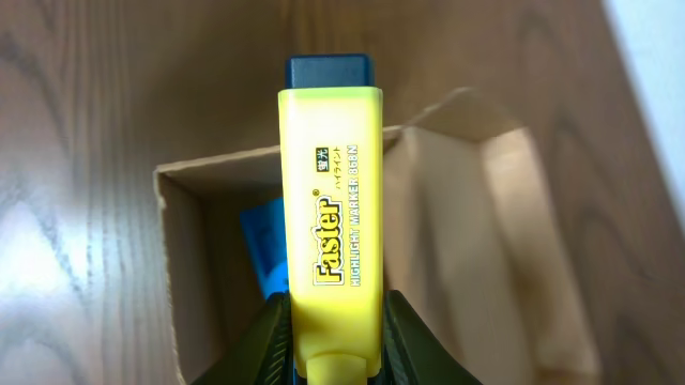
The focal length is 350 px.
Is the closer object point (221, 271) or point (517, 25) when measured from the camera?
point (221, 271)

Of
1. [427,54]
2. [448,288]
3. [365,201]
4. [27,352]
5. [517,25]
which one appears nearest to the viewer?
[365,201]

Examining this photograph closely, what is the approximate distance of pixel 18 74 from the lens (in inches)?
10.28

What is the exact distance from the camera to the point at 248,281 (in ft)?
0.867

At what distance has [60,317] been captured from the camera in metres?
0.241

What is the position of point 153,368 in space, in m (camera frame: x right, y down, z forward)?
(-0.132, 0.127, 0.245)

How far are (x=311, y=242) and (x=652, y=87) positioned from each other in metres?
0.440

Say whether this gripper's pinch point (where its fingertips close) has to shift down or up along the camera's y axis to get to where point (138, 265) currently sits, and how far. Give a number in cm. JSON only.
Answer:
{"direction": "down", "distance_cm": 2.0}

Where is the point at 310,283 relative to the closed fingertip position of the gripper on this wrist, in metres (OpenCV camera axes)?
(-0.007, -0.013, -0.012)

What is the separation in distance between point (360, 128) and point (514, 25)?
353 millimetres

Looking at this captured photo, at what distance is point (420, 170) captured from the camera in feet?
0.653

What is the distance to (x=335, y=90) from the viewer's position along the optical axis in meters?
0.077

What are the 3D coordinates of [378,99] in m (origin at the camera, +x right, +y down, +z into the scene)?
(0.009, -0.021, 0.079)

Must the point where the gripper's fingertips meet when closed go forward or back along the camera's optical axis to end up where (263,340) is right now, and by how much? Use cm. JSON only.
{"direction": "back", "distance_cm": 2.8}

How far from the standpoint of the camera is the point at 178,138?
273mm

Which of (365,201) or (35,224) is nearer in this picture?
(365,201)

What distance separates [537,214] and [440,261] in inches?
5.27

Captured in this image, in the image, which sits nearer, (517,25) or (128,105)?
(128,105)

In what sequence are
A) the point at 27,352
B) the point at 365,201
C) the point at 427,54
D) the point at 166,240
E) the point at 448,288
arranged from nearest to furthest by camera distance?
the point at 365,201
the point at 166,240
the point at 448,288
the point at 27,352
the point at 427,54

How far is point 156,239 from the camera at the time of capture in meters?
0.260

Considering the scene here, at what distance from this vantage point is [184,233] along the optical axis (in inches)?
8.03

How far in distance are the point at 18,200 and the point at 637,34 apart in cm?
57.6

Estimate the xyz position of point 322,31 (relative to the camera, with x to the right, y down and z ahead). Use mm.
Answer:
(-15, -142, 309)

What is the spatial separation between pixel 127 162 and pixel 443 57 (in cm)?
28.7

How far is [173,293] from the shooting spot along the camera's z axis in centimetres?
16.8

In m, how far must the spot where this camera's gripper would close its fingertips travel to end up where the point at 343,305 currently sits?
0.014

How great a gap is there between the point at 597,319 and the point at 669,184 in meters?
0.162
